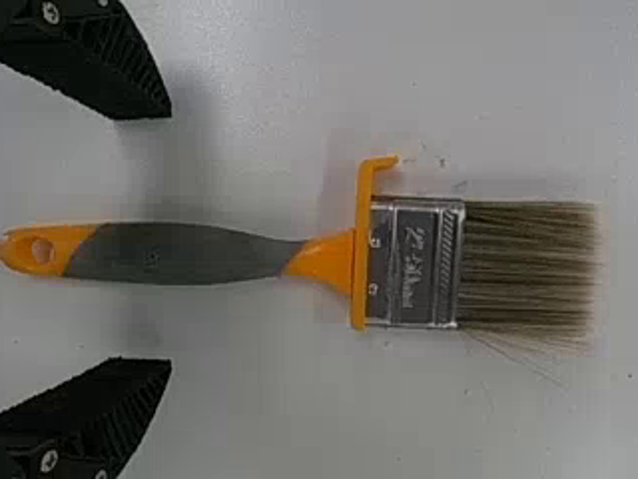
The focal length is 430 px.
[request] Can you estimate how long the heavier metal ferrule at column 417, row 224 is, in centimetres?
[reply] 5 centimetres
